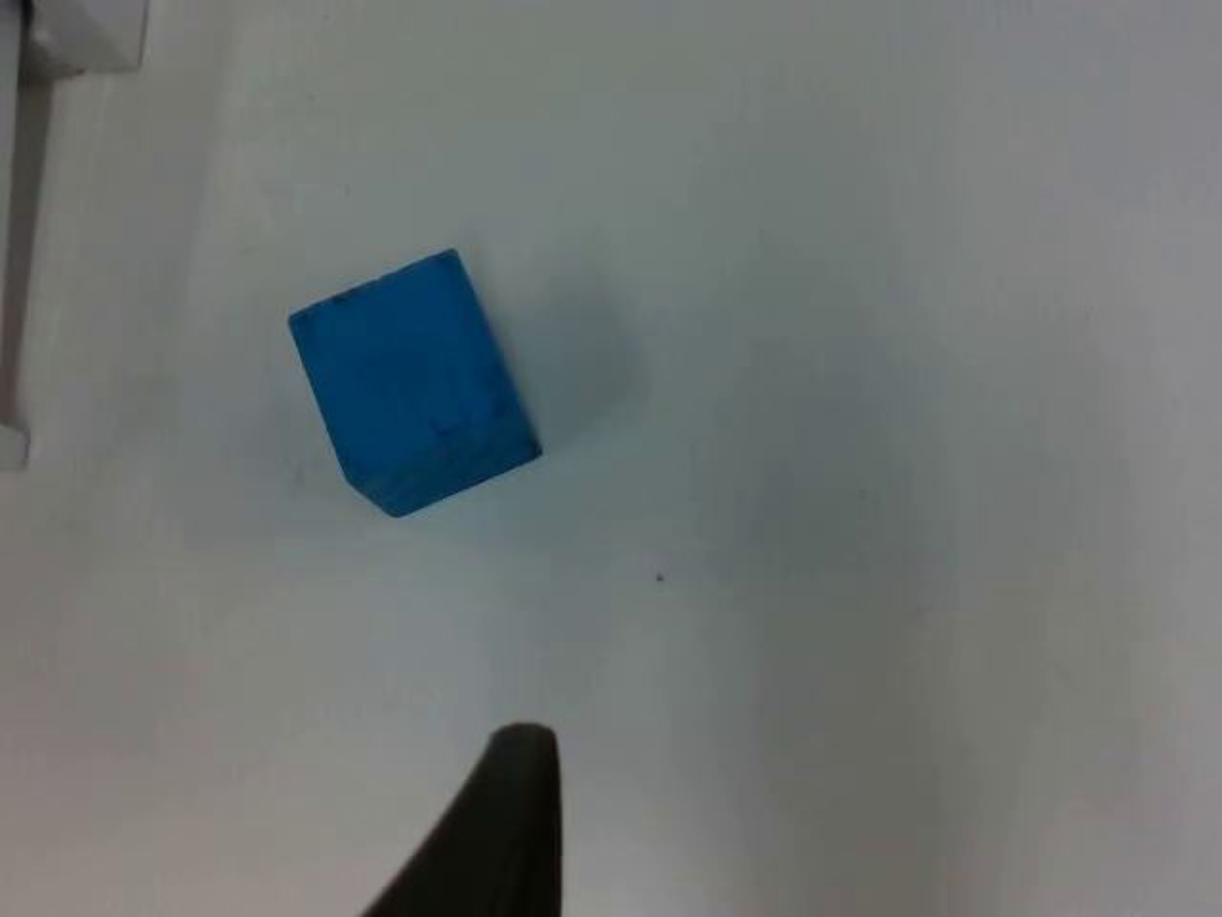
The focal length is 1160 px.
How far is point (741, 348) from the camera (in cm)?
35.1
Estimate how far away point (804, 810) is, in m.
0.32
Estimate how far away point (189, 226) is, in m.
0.38
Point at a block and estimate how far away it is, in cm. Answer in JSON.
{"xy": [411, 383], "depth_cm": 30.3}
